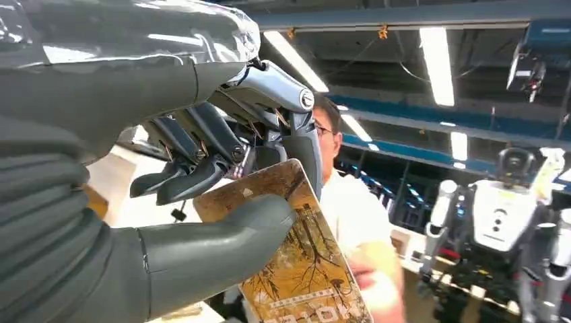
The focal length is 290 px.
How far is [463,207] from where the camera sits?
1.575 meters

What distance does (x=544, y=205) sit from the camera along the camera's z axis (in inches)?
55.73

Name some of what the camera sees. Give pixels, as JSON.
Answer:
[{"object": "card", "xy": [295, 268]}]

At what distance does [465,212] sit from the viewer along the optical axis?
61.20 inches

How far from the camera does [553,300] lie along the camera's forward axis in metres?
1.368

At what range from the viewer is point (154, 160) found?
18.10 inches
